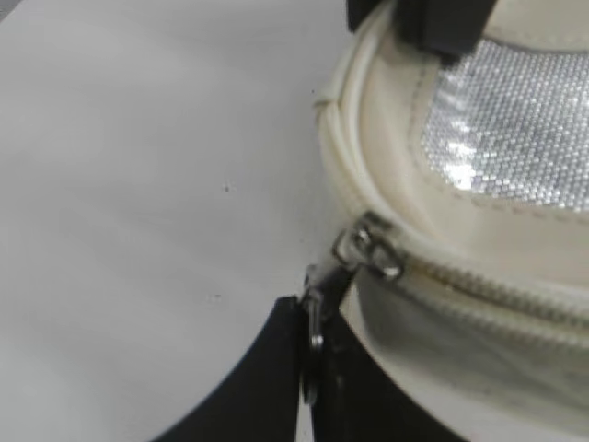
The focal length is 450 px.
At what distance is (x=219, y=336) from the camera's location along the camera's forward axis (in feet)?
0.569

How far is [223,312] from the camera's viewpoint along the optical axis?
6.96 inches

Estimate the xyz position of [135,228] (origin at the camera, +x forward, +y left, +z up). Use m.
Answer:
(0.192, 0.068, -0.009)

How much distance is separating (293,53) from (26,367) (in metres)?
0.180

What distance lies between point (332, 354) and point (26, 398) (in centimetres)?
13.5

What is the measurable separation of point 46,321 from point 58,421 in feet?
0.120

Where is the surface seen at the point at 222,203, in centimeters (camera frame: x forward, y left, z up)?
(19.5, 3.2, 0.2)

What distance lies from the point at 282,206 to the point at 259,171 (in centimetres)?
2.0

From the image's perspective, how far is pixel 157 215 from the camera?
194mm

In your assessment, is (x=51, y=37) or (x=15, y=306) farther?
(x=51, y=37)

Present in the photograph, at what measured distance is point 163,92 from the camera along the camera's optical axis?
22.2cm

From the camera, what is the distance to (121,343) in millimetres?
171

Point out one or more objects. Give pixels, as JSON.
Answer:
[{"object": "zipper", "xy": [479, 295]}, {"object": "metal slider", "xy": [373, 250]}]

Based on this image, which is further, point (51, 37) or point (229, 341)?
point (51, 37)

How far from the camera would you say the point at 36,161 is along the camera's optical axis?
8.07 inches

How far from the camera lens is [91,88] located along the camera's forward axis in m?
0.224

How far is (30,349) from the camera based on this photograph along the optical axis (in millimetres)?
170
